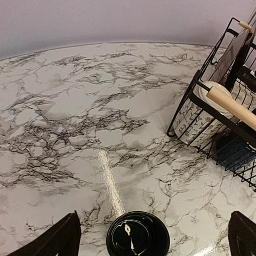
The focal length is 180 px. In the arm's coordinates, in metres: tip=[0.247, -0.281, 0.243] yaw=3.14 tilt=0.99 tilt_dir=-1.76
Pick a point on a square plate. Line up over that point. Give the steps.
Square plate: pixel (234, 50)
Spot straight below the gripper: (120, 226)
Error right in the image ≈ 0.236 m
Error up in the image ≈ 0.373 m
Image right, in the arm's axes = (cos(yaw), sin(yaw)) = (cos(3.14), sin(3.14)) = (-1.000, 0.002)
Image up, in the arm's axes = (-sin(yaw), cos(yaw)) = (-0.002, -1.000)
Move = error right · image right + error up · image up = 0.236 · (-1.000, 0.002) + 0.373 · (-0.002, -1.000) = (-0.237, -0.373) m
Goal = tip + move = (0.247, -0.281) + (-0.237, -0.373) = (0.010, -0.654) m
Distance to move = √((-0.237)² + (-0.373)²) = 0.442 m
Already lined up (within 0.02 m)? 0.442 ≥ 0.02, so no
